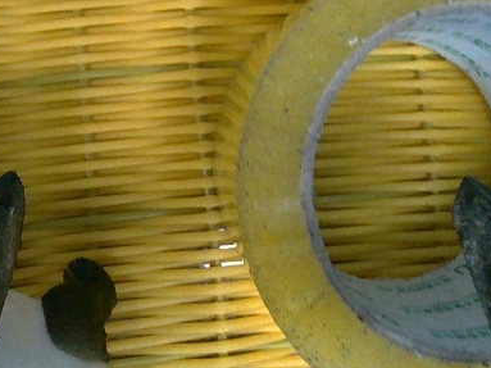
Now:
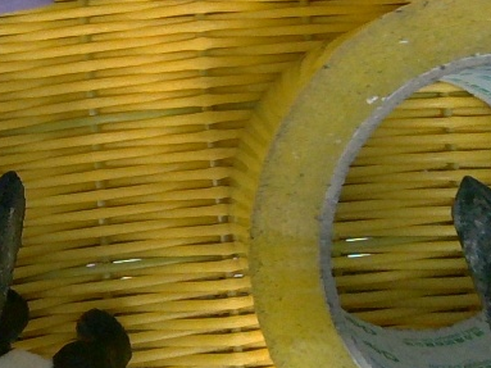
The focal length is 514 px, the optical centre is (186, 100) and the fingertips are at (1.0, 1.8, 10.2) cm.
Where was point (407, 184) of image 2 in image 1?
[382, 142]
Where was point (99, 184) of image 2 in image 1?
[87, 137]
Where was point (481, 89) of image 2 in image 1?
[453, 50]
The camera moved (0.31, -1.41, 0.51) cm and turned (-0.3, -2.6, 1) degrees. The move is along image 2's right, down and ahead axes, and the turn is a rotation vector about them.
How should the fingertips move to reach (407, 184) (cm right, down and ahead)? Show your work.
In image 1: (382, 142)
Lens distortion: small
With the camera's turn undone = (382, 142) rotated by (0.3, 2.6, -1) degrees = (410, 136)
Parallax in y = 136 - 184 = -48 px
Pixels from centre = 136 - 100 = 36 px
Depth = (focal length × move down - pixels from centre × move ahead) / parallax = (514 × (-1.41) - 36 × 0.51) / (-48) = (-724.74 - 18.36) / (-48) = -743.1 / (-48) = 15.5 cm
Right of the camera = (x - centre x) × depth / focal length = (407 - 186) × 15.5 / 514 = 6.7 cm
Down from the camera = (y - centre y) × depth / focal length = (184 - 100) × 15.5 / 514 = 2.5 cm
Offset = (right, down, depth) - fingertips = (6.7, 2.5, 15.5) - (1.0, 1.8, 10.2) = (5.7, 0.7, 5.3) cm
Would closing now pinch that exact spot? no
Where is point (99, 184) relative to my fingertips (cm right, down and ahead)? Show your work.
In image 1: (87, 137)
Lens distortion: small
With the camera's turn undone = (87, 137) rotated by (0.3, 2.6, -1) degrees = (112, 136)
Parallax in y = 136 - 184 = -48 px
Pixels from centre = 136 - 100 = 36 px
Depth = (focal length × move down - pixels from centre × move ahead) / parallax = (514 × (-1.41) - 36 × 0.51) / (-48) = (-724.74 - 18.36) / (-48) = -743.1 / (-48) = 15.5 cm
Right of the camera = (x - centre x) × depth / focal length = (99 - 186) × 15.5 / 514 = -2.6 cm
Down from the camera = (y - centre y) × depth / focal length = (184 - 100) × 15.5 / 514 = 2.5 cm
Offset = (right, down, depth) - fingertips = (-2.6, 2.5, 15.5) - (1.0, 1.8, 10.2) = (-3.6, 0.7, 5.3) cm
Would closing now pinch that exact spot? no
